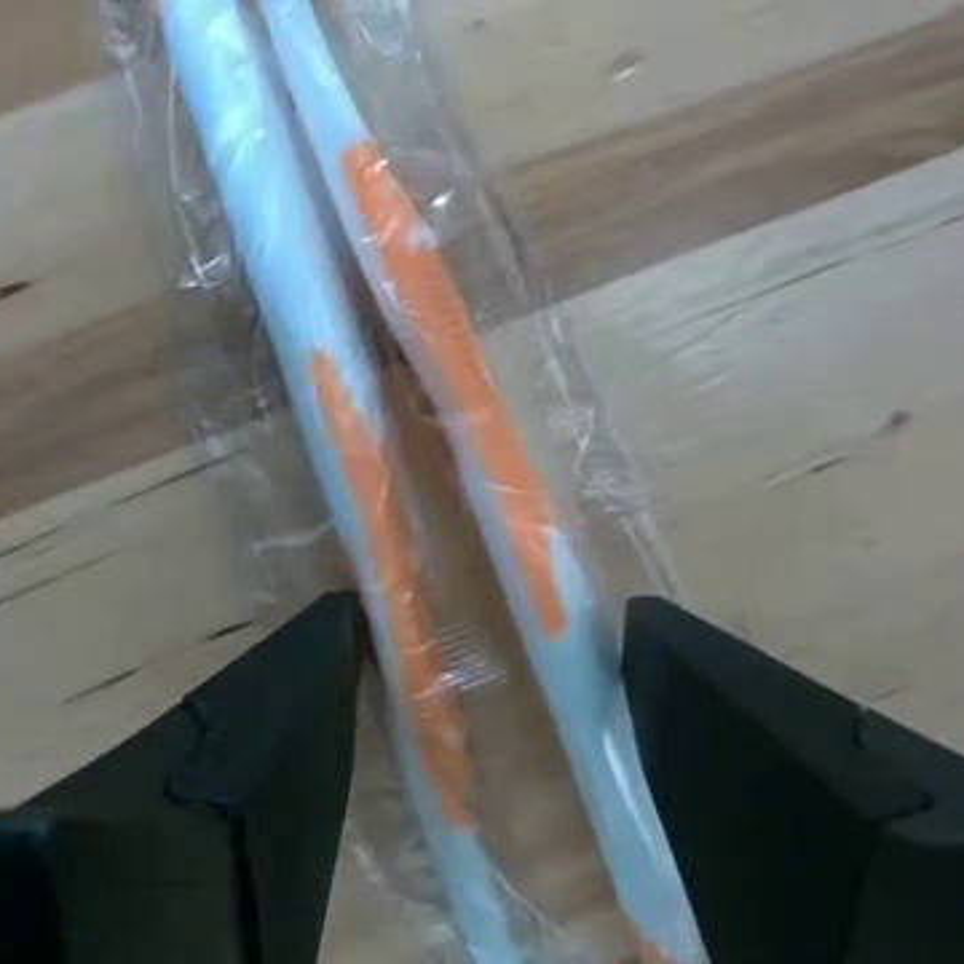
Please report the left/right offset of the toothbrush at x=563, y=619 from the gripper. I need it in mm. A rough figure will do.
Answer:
Right 10 mm.
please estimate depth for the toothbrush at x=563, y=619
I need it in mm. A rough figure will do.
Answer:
110 mm.
